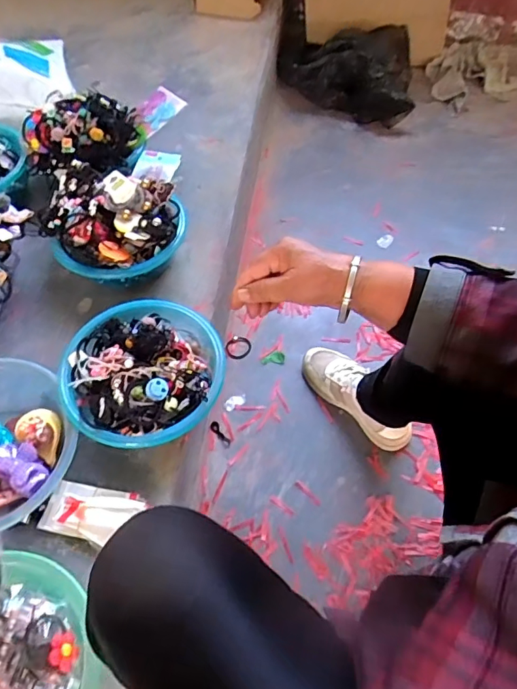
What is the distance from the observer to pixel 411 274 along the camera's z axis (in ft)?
1.392

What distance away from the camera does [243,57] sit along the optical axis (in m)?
1.297

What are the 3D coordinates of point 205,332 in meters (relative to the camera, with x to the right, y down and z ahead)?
(-0.080, -0.018, 0.722)

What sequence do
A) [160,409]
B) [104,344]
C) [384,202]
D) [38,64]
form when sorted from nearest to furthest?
1. [160,409]
2. [104,344]
3. [38,64]
4. [384,202]

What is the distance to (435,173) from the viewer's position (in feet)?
4.174

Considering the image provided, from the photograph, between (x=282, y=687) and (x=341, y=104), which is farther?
(x=341, y=104)

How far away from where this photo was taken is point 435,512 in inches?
32.46

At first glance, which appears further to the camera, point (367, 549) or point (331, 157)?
point (331, 157)

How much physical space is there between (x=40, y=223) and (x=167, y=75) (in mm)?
662

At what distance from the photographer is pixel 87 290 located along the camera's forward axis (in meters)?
0.836

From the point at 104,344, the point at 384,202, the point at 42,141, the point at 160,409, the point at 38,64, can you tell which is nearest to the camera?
the point at 160,409

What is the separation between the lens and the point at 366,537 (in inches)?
31.54

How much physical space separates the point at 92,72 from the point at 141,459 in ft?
3.376

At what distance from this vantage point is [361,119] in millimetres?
1401

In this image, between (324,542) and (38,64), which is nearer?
(324,542)

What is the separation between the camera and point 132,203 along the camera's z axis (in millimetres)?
797

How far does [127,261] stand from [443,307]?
52.4 centimetres

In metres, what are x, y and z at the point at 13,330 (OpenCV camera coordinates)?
(-0.408, -0.023, 0.808)

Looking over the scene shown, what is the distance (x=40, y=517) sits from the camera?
0.628 m

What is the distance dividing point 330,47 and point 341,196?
1.476 ft

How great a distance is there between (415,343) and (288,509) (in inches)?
18.79

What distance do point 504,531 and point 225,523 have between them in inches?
23.38

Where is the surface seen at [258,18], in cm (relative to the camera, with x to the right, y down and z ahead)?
(0.1, -94.9, 140.6)
